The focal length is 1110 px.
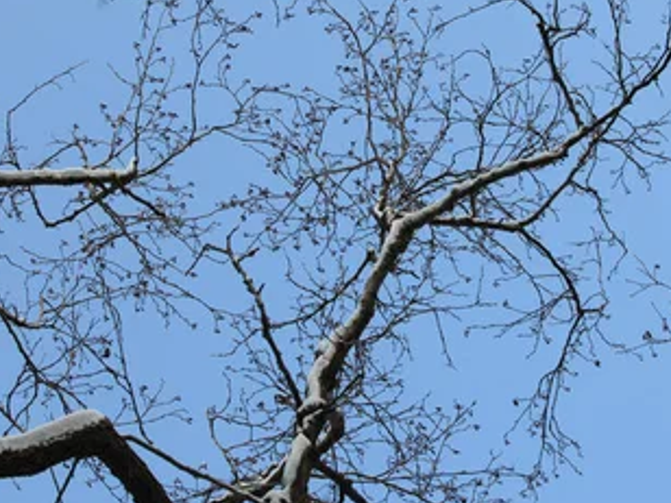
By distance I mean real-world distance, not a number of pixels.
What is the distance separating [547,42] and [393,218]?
1.44m

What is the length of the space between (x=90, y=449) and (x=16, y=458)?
28cm

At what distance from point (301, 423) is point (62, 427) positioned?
1414 millimetres

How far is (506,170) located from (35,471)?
3441 mm

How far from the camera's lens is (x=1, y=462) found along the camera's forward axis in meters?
4.31

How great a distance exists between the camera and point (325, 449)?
223 inches

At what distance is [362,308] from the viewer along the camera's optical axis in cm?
607

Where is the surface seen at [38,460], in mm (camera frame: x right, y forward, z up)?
(-1147, 4388, -809)

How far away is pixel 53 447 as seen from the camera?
4.39m

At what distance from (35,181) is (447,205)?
2280mm

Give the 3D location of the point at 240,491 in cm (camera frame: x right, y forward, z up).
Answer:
(-41, 493, -105)

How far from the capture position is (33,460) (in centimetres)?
438

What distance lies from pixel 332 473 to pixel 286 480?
313 millimetres

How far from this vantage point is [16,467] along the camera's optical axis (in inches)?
172

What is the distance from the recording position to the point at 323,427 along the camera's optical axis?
18.5 ft

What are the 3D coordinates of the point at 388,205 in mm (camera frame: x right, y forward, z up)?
(346, 7110, 295)

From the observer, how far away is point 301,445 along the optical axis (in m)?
5.45

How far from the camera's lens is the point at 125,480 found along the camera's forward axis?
15.0ft
